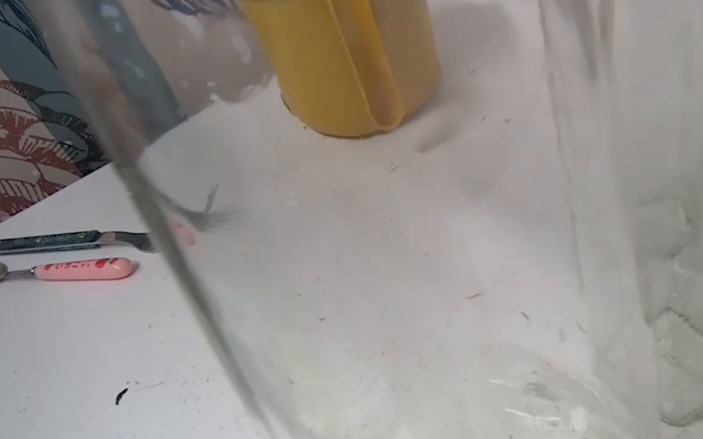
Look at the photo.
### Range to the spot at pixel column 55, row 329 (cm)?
Around 42.6 cm.

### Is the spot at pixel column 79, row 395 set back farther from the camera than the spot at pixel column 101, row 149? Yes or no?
No.

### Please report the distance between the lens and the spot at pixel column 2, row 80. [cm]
Around 63.0 cm.

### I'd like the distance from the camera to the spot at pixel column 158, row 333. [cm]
Around 38.2 cm.

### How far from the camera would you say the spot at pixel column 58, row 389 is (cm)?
Around 37.4 cm.

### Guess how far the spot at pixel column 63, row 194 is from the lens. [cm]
Around 59.9 cm.

